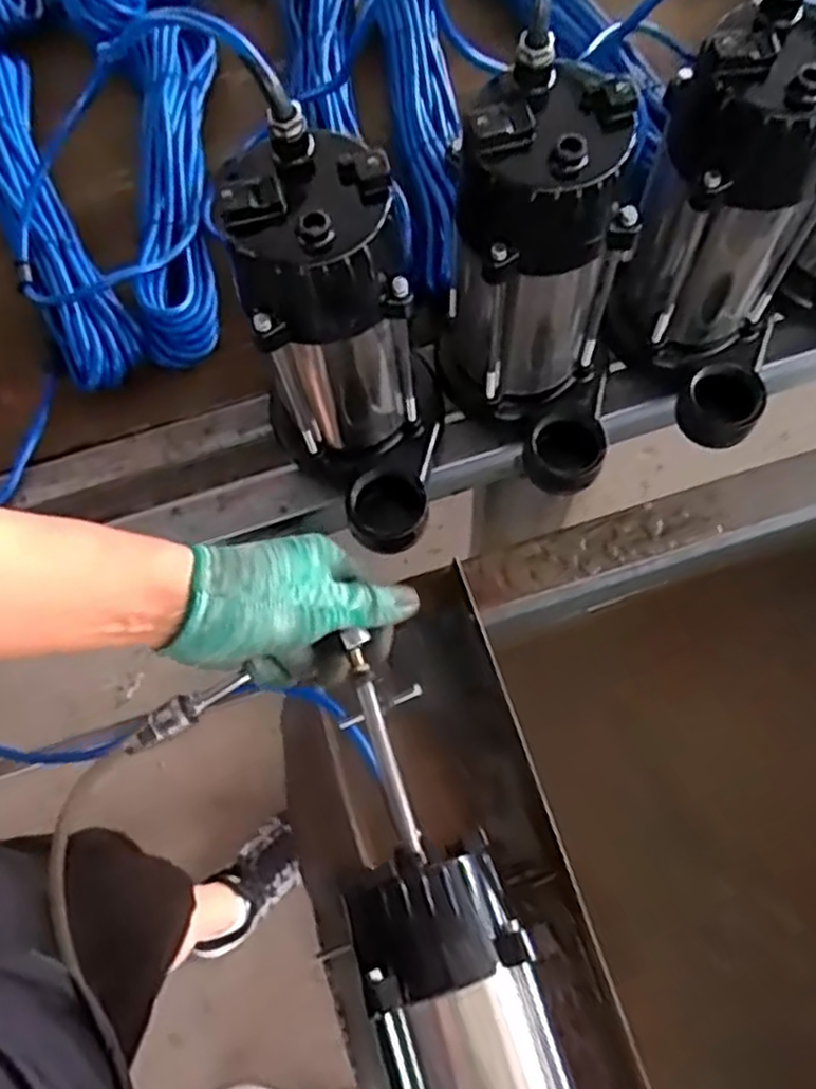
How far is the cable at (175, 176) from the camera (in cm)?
66.9
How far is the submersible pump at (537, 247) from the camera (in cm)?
50.1
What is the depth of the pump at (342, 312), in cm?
48.6
